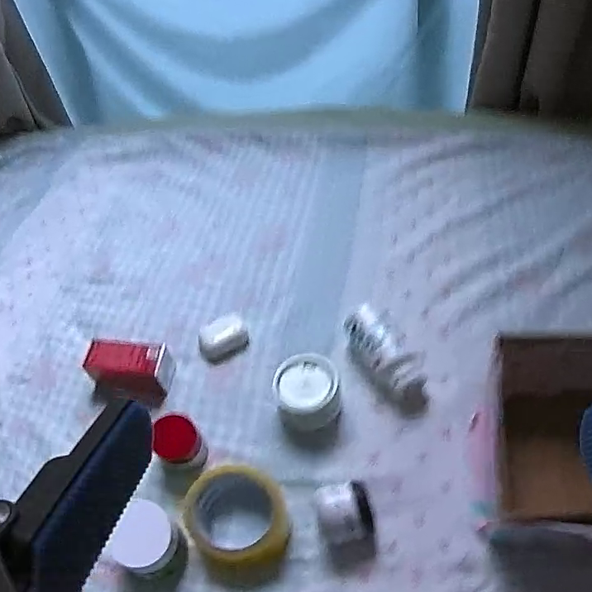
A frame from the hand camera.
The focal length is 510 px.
Going by the photo, to move the yellow tape roll at column 238, row 514 to where the red box at column 126, row 360 is, would you go right or left? Answer: left
Hey, can you tell me if the pale green jar at column 308, row 388 is narrower than 30 millimeters? Answer: No
the move from the small dark-lidded jar at column 343, row 514 to the pale green jar at column 308, row 388 in camera left/right, up/down, forward/back? Give it in millimeters. A rough figure will do. Count right and up and forward as positive. Answer: (-37, +88, +99)
